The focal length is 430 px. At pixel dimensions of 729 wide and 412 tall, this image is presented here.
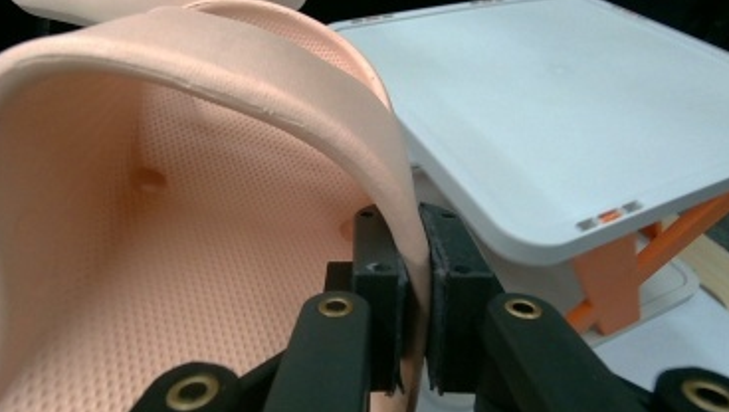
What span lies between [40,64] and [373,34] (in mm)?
267

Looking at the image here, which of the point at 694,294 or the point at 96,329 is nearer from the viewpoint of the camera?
the point at 96,329

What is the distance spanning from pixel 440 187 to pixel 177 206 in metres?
0.116

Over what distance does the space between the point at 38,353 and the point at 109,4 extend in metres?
0.258

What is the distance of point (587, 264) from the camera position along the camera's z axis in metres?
0.211

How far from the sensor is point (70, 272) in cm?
12.0

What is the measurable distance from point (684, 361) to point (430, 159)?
0.898ft

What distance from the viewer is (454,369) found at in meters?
0.076

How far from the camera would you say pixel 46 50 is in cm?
7.1

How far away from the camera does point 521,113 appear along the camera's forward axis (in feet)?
0.799

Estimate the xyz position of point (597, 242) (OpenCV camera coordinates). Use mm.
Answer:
(98, 15, 182)

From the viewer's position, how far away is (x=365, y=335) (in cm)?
6.3

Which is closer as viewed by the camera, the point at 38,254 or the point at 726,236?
the point at 38,254

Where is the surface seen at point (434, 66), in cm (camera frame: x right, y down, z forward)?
(4.6, -9.1, 28.2)

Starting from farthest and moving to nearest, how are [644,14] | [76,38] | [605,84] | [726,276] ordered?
[644,14], [726,276], [605,84], [76,38]

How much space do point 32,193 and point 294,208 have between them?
0.285ft

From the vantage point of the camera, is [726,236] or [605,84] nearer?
[605,84]

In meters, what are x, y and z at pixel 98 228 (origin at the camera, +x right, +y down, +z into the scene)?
(-0.084, 0.007, 0.134)

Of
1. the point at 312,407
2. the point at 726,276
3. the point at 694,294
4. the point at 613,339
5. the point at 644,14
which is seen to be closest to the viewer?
the point at 312,407

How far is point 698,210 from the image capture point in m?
0.240

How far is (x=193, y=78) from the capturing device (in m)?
0.071

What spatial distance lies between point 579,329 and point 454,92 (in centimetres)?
16.5

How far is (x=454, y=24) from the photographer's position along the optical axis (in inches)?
13.07
